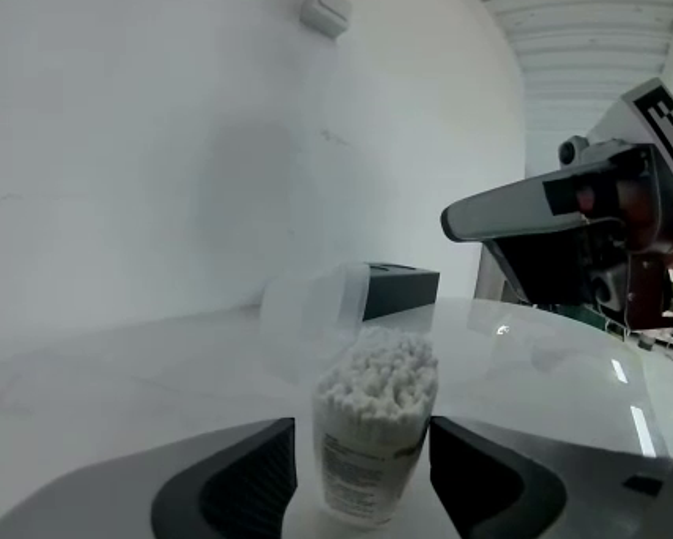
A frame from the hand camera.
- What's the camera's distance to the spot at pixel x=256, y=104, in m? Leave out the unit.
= 0.345
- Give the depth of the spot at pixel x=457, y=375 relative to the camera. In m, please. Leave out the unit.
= 0.209
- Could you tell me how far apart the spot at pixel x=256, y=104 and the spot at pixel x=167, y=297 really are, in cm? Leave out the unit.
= 31.7
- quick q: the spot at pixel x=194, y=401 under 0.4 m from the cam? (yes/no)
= Yes.
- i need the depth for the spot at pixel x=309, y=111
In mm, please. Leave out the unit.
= 403
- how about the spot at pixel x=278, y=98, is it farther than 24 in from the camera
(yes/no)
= No.
